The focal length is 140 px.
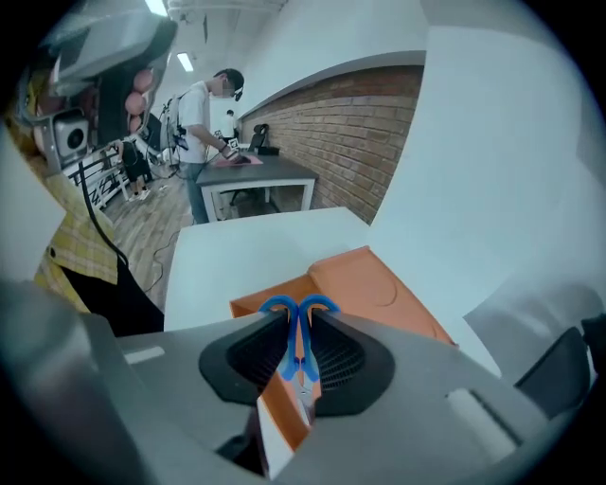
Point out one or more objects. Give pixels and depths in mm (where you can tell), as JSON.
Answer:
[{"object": "person", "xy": [204, 115]}, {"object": "scissors", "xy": [273, 302], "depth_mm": 111}, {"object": "box", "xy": [380, 295], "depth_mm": 197}]

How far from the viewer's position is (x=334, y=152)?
0.825 meters

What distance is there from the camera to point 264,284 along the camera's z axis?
27.1 centimetres

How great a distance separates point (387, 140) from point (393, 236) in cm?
45.6

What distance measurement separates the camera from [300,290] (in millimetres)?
238

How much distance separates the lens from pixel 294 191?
1429 millimetres

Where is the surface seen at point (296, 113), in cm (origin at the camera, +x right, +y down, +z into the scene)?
(-5.0, -117.1, 106.3)

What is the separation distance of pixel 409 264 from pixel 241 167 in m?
1.127

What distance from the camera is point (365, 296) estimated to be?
193 millimetres

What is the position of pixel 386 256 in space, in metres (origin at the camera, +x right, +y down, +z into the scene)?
(0.270, 0.053, 0.415)

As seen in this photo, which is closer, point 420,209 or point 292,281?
point 292,281

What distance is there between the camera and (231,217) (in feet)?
5.571

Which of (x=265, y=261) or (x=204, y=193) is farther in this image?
(x=204, y=193)

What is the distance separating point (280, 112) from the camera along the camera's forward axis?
1.312m

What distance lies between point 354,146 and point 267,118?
1.802 meters

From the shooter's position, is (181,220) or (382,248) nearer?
(382,248)

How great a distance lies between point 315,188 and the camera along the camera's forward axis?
3.613 feet

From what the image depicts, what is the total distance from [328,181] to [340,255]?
2.773 feet
